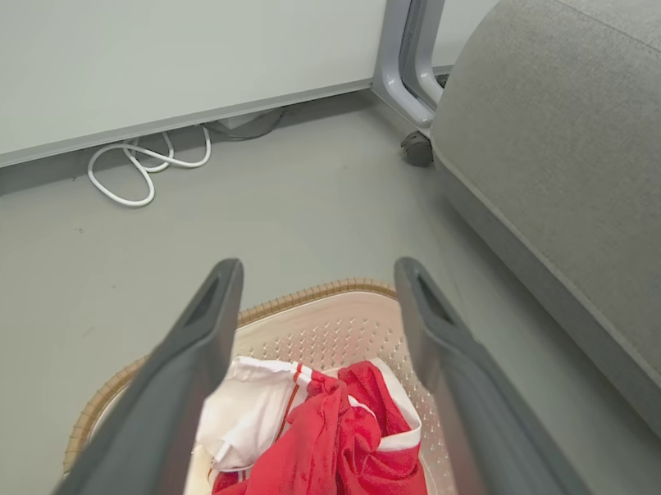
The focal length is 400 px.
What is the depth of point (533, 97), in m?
0.401
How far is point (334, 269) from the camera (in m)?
0.564
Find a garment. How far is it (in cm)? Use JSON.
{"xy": [334, 488], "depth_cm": 26.8}
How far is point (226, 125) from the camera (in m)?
0.729
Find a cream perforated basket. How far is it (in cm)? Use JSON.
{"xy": [330, 326], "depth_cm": 38.5}
